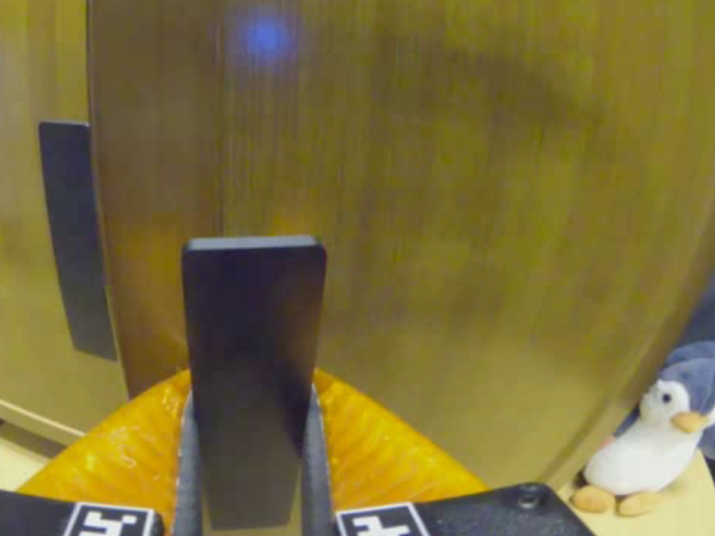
Along the camera's viewing axis, the spot at pixel (57, 481) is 7.9 centimetres out.
The distance between the lens and the spot at pixel (210, 428) is 12.2 centimetres.
In terms of distance to the camera, between the spot at pixel (48, 67) and the spot at pixel (382, 439) the larger belongs to the spot at pixel (48, 67).
The 3D distance between the spot at pixel (8, 8) and the spot at pixel (255, 417) comes to 19.0 centimetres.
